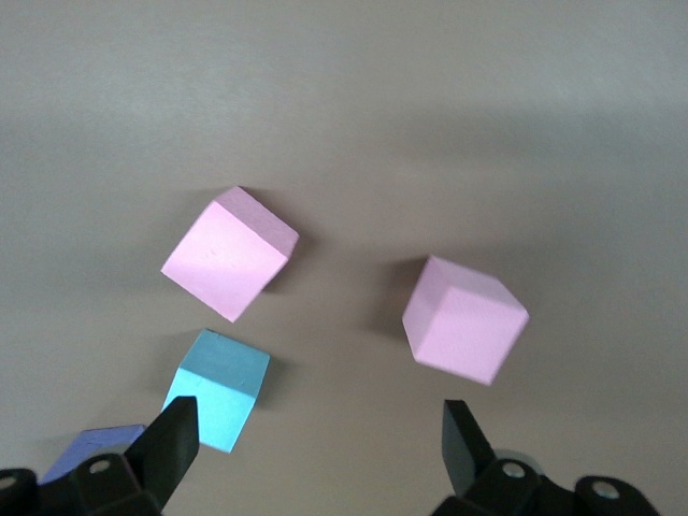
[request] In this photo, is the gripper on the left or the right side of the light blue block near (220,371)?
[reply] Right.
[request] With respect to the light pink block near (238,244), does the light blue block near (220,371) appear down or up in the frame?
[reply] Down.
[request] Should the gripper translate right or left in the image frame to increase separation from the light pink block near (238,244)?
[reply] Right.
